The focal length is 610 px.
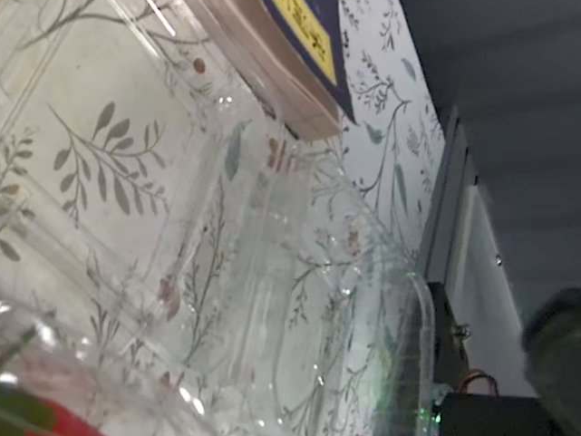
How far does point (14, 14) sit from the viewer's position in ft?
0.47

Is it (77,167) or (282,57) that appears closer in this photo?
(77,167)

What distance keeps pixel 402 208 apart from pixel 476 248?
0.18 metres

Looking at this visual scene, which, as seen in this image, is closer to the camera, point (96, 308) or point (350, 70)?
point (96, 308)

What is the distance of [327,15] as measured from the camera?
29.7 centimetres

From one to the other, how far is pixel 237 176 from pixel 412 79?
272 mm

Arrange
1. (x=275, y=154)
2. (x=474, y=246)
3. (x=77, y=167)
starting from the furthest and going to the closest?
(x=474, y=246), (x=275, y=154), (x=77, y=167)

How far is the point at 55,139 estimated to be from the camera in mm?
151

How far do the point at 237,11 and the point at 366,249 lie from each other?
0.16 m

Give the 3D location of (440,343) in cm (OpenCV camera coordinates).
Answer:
(8.3, 6.7, 41.5)

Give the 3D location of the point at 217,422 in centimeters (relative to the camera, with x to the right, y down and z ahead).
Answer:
(-2.5, 6.1, 20.7)

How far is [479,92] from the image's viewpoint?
22.87 inches

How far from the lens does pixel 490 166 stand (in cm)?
61.9

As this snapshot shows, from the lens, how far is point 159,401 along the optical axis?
180mm

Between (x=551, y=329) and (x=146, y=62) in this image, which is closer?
(x=551, y=329)

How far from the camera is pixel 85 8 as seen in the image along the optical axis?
166 millimetres

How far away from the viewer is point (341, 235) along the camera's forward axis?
1.042ft

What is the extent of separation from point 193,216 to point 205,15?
7.0cm

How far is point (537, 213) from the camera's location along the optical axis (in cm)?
63.3

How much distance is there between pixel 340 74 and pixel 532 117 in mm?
343

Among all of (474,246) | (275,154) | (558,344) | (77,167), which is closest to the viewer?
(558,344)

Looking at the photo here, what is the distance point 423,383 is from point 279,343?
0.463 feet

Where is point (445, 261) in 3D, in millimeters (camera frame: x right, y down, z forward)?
(100, 25, 475)
